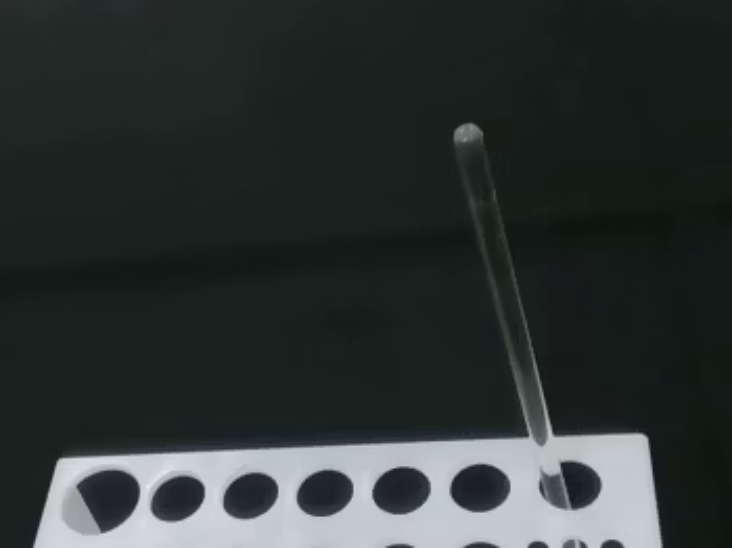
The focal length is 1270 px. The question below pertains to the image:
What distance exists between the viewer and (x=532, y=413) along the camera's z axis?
439mm

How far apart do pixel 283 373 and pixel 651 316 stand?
0.589 feet

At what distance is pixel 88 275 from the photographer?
70.7 centimetres

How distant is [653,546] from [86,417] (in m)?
0.306

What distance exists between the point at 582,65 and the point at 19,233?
0.347 m

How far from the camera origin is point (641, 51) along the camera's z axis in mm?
764

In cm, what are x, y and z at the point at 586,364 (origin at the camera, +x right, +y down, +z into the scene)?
(10.3, 4.2, 60.9)

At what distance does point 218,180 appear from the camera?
0.744 m

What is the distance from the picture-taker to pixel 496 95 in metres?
0.757

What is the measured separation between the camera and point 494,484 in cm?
47.6

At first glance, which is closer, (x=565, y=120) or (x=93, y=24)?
(x=565, y=120)

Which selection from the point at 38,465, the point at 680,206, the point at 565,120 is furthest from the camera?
the point at 565,120

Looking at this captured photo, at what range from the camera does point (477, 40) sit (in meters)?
0.797

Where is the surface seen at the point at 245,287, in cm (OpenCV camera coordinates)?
(-6.4, 0.7, 68.0)

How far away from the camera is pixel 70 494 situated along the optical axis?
19.62 inches

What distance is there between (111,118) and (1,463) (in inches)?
10.46

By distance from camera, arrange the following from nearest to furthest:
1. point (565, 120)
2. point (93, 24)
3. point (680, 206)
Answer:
point (680, 206) → point (565, 120) → point (93, 24)

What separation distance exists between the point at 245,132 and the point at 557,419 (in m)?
0.287

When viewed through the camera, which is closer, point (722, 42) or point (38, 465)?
point (38, 465)

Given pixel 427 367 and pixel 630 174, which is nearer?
pixel 427 367

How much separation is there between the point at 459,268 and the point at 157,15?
34.0 cm

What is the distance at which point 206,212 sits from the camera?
2.386 feet

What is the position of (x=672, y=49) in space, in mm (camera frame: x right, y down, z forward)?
(179, -132, 759)
